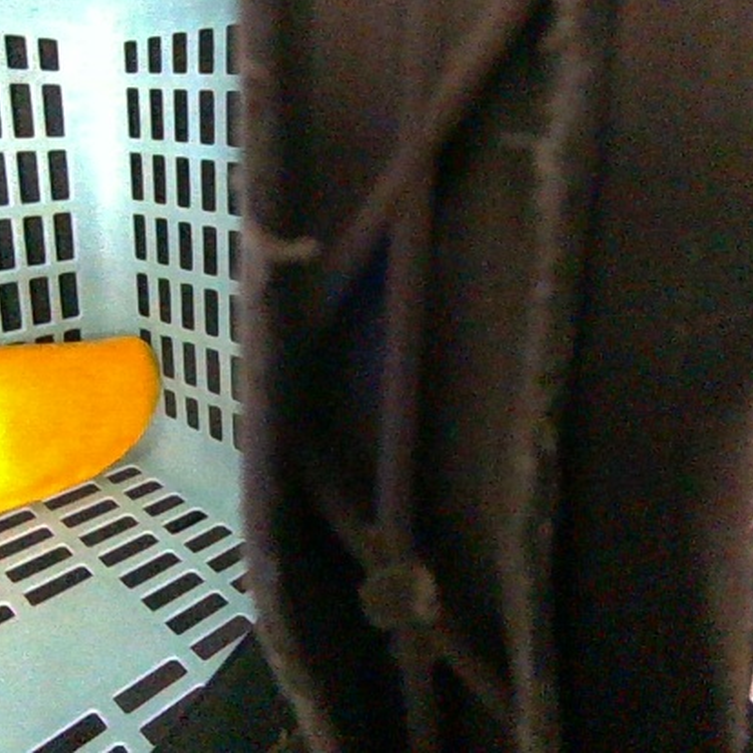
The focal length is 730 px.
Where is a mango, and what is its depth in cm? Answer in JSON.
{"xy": [8, 428], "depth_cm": 27.6}
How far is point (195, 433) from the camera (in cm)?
31.8
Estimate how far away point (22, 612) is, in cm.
24.6
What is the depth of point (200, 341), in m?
0.30
